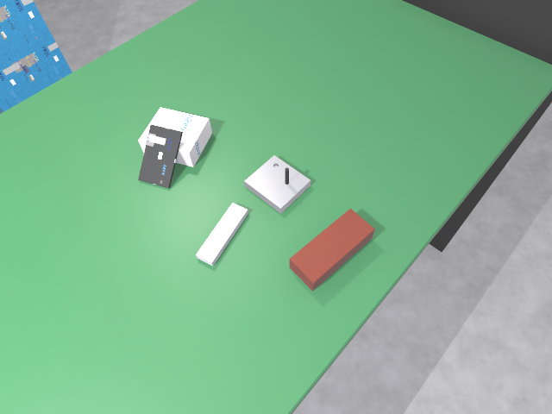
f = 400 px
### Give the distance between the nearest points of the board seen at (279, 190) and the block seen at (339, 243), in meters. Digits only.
0.066

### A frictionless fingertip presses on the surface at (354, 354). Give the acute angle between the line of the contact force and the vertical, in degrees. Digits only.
0

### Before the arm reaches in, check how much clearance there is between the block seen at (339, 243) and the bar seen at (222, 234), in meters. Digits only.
0.086

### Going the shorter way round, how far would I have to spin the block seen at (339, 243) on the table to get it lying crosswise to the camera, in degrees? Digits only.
41

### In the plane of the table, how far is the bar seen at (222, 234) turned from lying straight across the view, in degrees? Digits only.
62

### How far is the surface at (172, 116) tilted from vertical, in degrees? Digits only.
90

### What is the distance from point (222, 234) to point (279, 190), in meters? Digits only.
0.099

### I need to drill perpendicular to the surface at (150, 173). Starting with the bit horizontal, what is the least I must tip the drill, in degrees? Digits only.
55

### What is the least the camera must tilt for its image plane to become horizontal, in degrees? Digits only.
33

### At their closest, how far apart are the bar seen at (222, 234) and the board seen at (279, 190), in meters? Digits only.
0.029

